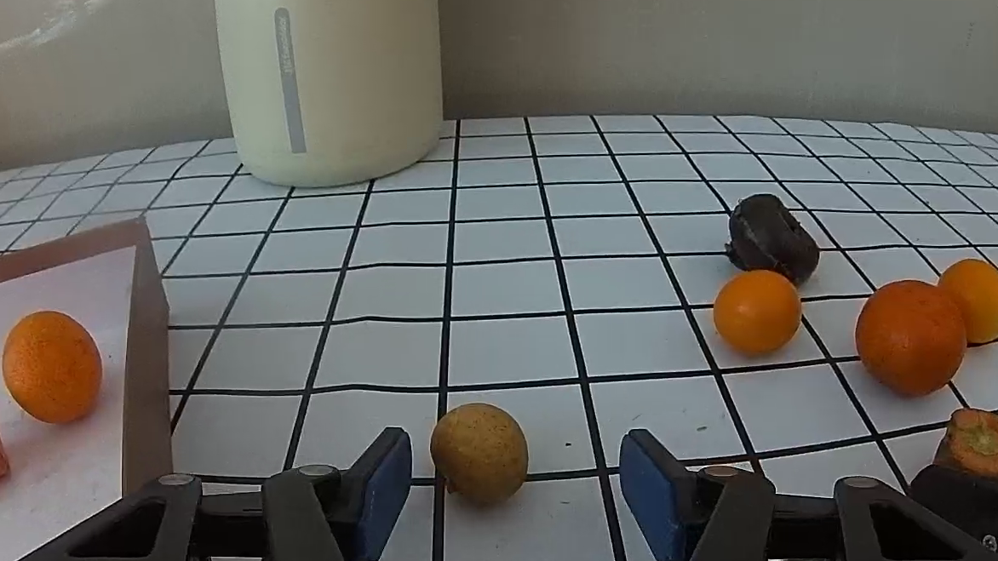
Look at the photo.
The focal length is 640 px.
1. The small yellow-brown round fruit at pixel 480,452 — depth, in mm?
161 millimeters
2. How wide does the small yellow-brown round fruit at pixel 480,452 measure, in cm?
2.4 centimeters
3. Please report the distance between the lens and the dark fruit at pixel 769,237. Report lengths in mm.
244 millimeters
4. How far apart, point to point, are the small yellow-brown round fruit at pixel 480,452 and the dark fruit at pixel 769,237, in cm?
15.3 centimeters
